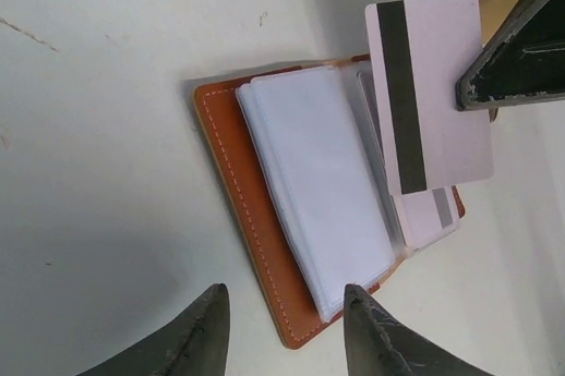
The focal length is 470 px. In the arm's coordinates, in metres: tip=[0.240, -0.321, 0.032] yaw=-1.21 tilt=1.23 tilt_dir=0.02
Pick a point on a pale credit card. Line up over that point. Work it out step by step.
Pale credit card: pixel (436, 98)
Where the gripper would land: (234, 301)
Error right in the picture ~ 0.082 m
Error up in the picture ~ 0.094 m
Picture right, in the arm's axes = (cos(yaw), sin(yaw)) = (cos(-1.21), sin(-1.21)) = (0.353, -0.936)
Picture up, in the arm's axes = (-sin(yaw), cos(yaw)) = (0.936, 0.353)
Move = error right * picture right + error up * picture up = 0.082 * (0.353, -0.936) + 0.094 * (0.936, 0.353) = (0.117, -0.044) m
Target = tip + move = (0.240, -0.321) + (0.117, -0.044) = (0.357, -0.365) m
Length of the move = sqrt(0.117**2 + (-0.044)**2) = 0.125 m
Already lined up (within 0.02 m)? 0.125 >= 0.02, so no
